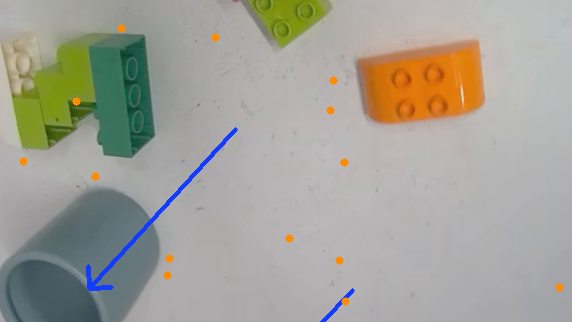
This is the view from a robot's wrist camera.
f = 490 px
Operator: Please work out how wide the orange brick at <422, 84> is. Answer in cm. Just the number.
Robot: 3.4
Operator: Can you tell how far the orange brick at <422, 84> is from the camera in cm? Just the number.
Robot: 25.4
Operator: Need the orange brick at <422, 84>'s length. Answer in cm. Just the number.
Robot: 6.2
